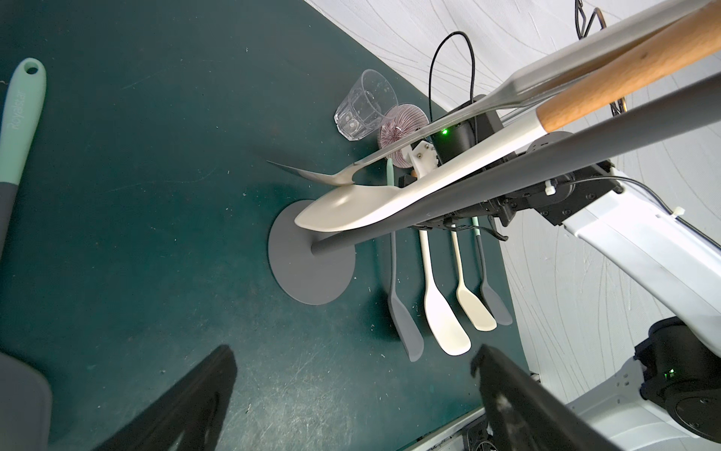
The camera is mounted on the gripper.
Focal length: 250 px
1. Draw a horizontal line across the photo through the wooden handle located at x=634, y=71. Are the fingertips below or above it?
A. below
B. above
A.
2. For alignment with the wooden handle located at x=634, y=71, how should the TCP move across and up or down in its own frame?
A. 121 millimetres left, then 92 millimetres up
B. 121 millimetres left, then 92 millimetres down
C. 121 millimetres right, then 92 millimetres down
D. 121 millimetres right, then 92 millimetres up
D.
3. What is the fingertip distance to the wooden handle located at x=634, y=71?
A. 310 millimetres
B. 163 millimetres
B.
